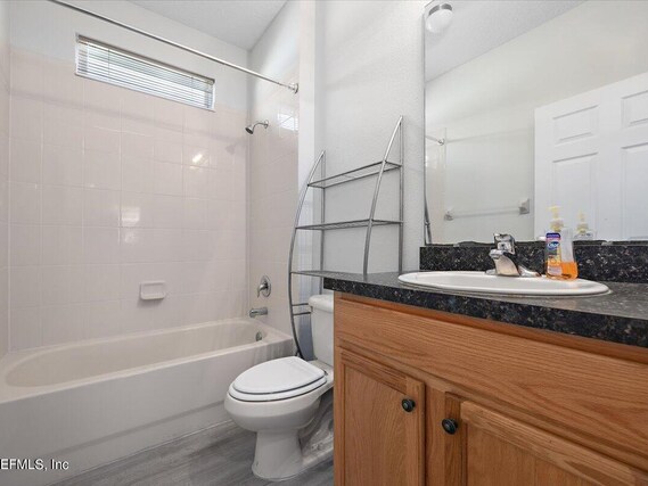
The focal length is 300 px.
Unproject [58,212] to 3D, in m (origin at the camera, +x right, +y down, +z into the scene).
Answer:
(-1.60, -0.19, 1.73)

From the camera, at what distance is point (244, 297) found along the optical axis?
8.14ft

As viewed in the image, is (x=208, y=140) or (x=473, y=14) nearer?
(x=473, y=14)

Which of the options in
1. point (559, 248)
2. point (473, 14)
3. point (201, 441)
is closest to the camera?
point (559, 248)

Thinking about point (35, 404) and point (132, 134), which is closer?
point (35, 404)

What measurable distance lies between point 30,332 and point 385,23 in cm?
256

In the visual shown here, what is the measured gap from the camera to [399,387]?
2.44ft

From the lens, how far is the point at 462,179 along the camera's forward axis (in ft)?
4.02

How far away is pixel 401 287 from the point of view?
735 millimetres

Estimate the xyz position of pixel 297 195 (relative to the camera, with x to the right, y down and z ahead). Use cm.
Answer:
(-17, -30, 190)

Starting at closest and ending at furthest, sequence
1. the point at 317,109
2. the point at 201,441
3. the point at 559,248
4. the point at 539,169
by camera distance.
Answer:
the point at 559,248, the point at 539,169, the point at 201,441, the point at 317,109

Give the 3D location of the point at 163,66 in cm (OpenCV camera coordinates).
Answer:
(-117, -128, 212)

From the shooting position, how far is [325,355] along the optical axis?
1530 millimetres

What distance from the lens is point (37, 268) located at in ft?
5.45

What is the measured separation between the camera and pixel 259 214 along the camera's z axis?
236cm

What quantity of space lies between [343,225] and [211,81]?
1.66 meters

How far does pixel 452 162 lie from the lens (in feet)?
4.13

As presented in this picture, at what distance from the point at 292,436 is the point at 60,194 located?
1898 mm

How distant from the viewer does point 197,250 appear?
2.25 metres

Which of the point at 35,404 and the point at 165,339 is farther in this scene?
the point at 165,339

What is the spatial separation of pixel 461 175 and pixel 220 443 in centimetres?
171

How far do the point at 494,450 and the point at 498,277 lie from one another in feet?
1.60

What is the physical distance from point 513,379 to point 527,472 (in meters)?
0.15
